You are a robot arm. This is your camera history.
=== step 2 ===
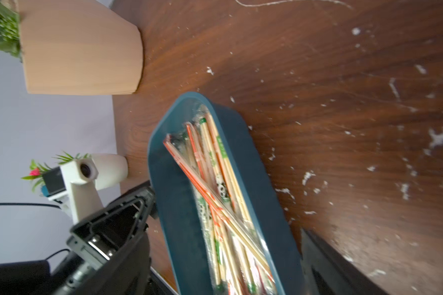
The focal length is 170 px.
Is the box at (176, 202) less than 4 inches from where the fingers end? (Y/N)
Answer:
N
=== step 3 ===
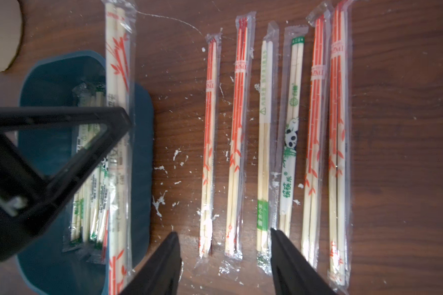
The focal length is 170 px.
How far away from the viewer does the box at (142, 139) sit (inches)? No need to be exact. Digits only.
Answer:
8
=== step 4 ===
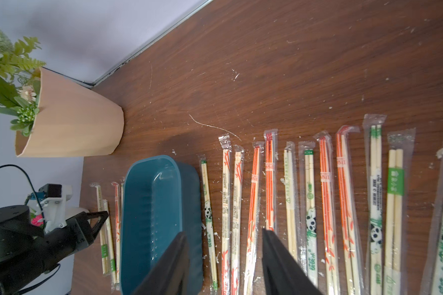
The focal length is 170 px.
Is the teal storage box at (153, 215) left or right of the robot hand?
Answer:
left
